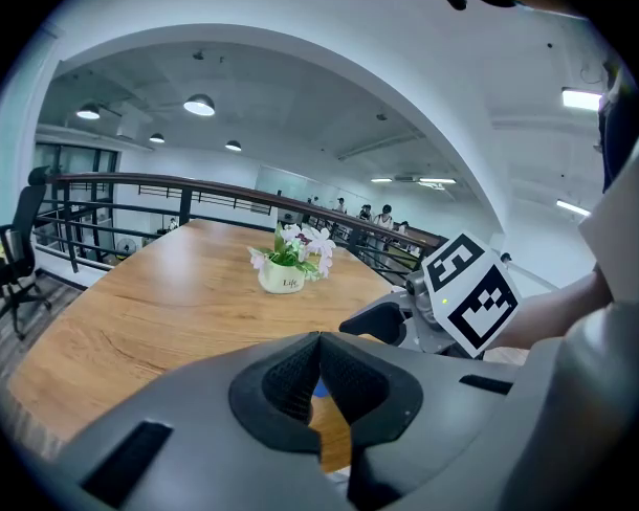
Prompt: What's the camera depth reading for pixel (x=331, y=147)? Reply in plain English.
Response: Its depth is about 5.10 m.

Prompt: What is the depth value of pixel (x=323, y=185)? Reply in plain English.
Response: Its depth is about 5.91 m.

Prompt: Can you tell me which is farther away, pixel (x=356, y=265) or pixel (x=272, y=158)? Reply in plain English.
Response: Pixel (x=272, y=158), by depth.

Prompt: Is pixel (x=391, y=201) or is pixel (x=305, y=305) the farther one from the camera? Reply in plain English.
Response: Pixel (x=391, y=201) is the farther one.

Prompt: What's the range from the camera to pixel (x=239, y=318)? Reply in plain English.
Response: 0.28 m, roughly.

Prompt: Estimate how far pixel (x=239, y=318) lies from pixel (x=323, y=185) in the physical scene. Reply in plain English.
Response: They're about 6.32 m apart.

